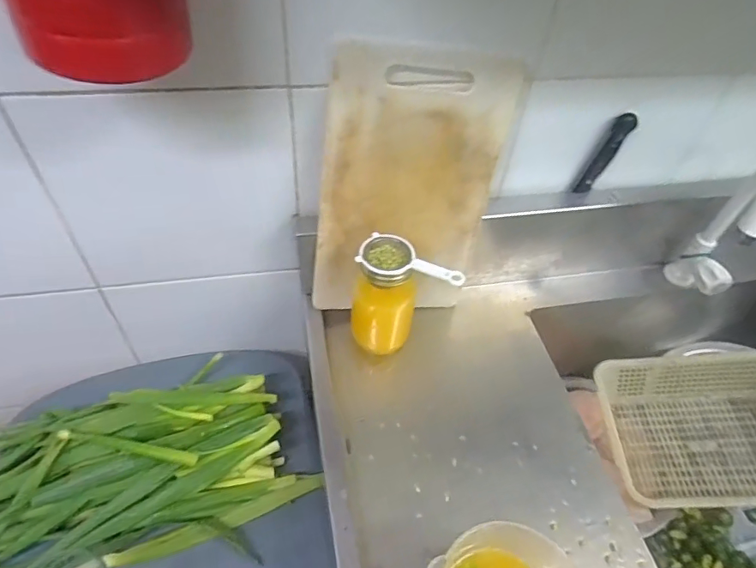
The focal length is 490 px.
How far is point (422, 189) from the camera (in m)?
0.65
